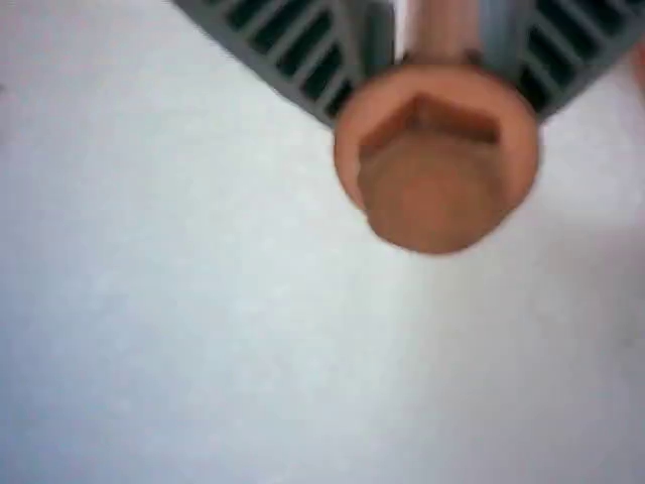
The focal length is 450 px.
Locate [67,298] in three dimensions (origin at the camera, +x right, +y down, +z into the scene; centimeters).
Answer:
(-9.3, 2.0, 16.6)

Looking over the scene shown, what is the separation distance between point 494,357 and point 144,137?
157 millimetres

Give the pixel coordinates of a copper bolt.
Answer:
[435, 165]

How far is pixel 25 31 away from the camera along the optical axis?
113 mm

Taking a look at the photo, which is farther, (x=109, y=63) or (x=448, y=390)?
(x=448, y=390)

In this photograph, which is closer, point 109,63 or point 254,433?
point 109,63

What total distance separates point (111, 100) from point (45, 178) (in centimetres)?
3.5

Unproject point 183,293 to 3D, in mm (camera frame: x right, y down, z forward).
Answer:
(-50, 19, 166)

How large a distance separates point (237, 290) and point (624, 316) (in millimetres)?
150

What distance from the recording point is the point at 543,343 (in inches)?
7.33

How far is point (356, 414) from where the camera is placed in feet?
0.69

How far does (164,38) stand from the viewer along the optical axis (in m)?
0.12

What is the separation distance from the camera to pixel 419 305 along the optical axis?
173mm

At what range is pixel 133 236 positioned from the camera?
0.495ft

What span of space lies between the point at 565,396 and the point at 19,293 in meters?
0.23

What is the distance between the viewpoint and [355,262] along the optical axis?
160 mm

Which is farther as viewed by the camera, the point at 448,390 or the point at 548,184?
the point at 448,390

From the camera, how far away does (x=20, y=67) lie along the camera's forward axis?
0.12 meters
